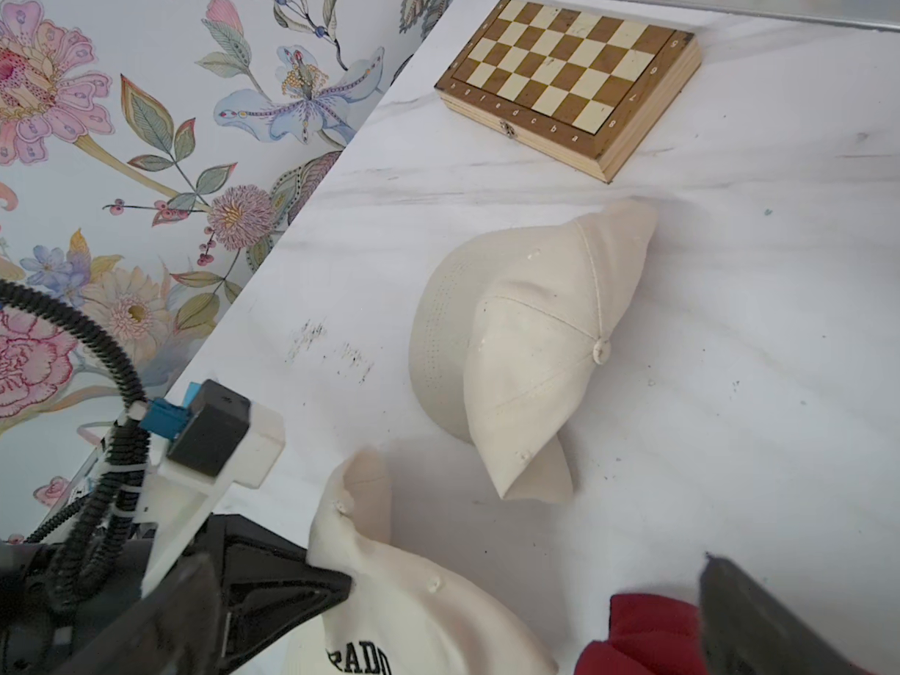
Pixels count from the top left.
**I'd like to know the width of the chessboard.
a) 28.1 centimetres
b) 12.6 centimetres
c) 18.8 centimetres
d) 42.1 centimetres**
b

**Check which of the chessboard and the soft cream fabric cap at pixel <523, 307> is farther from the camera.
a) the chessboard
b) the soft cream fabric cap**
a

